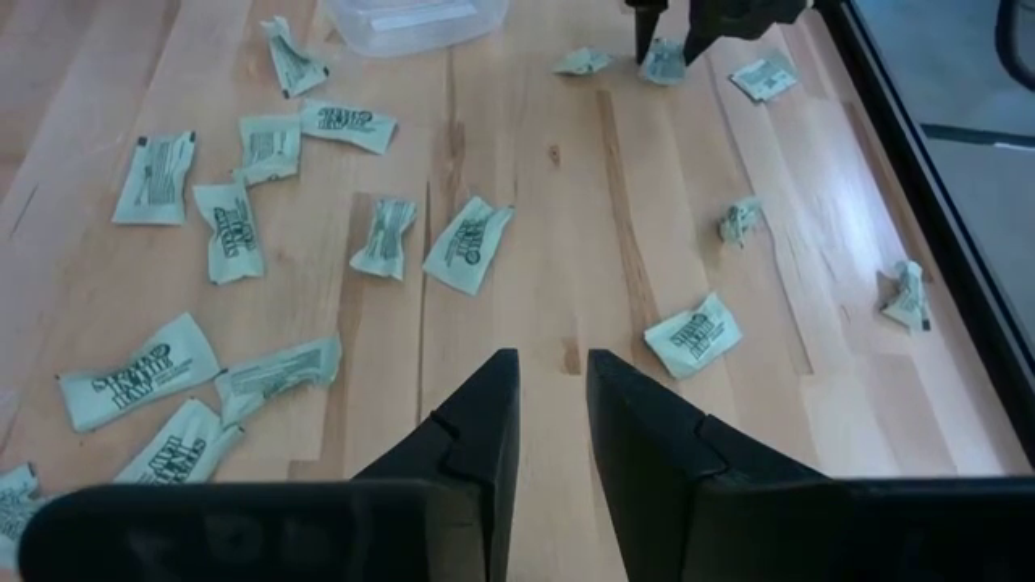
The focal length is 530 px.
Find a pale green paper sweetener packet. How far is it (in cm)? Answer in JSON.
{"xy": [464, 248], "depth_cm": 30.4}
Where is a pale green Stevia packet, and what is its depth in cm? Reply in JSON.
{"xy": [173, 364], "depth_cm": 25.0}
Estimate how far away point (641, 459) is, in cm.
7.5
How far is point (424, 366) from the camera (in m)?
0.273
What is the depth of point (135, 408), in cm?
23.9
